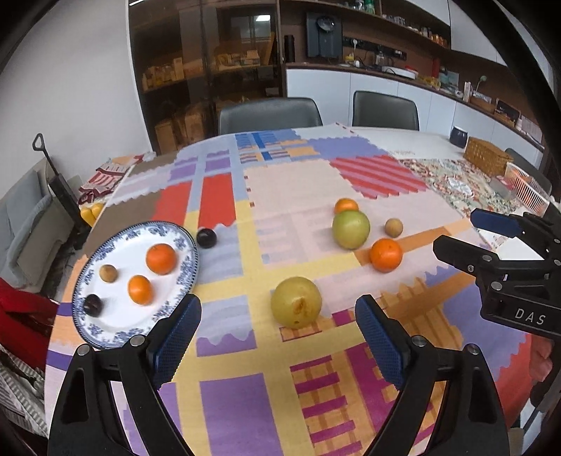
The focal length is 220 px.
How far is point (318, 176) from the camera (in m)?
0.407
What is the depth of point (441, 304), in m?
0.195
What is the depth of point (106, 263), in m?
0.258
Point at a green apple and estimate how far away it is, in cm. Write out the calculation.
Position in the image: (351, 225)
Opposite edges: (351, 210), (351, 249)
Size in pixels = 249 − 210 = 39 px
Physical size ≈ 4.7 cm
Depth = focal length × physical size / size in pixels = 220 × 4.7 / 39 = 26.5 cm
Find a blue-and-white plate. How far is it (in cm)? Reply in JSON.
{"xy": [123, 319], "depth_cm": 19.7}
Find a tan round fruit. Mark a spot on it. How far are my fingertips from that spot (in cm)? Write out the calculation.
Where the fingertips would meet: at (277, 294), depth ≈ 13.1 cm
Tan round fruit: at (297, 298), depth ≈ 17.3 cm
Forward = object depth − fingertip depth = 17.3 − 13.1 = 4.2 cm
Right of the fingertips ≈ 1.6 cm
Down from the fingertips ≈ 1.5 cm
Total distance = √(forward² + right² + down²) = √(4.2² + 1.6² + 1.5²) = 4.7 cm
